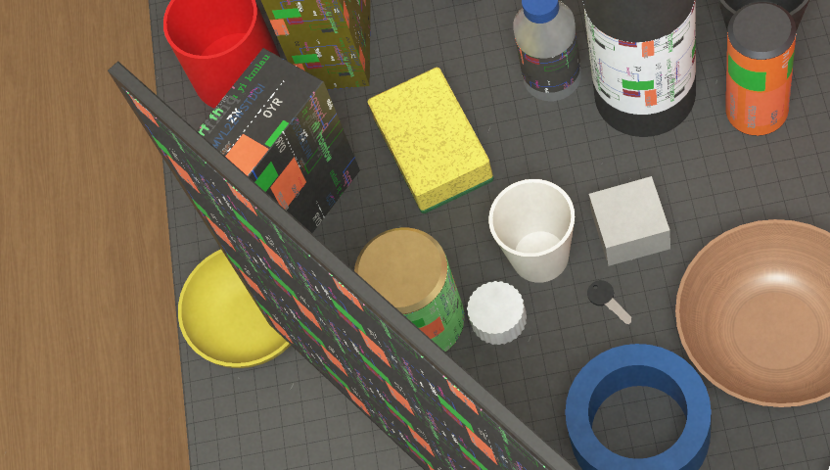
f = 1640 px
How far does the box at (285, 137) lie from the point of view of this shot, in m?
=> 1.30 metres
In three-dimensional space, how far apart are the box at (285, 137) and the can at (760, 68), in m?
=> 0.38 metres
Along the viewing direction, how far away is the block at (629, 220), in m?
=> 1.34 metres
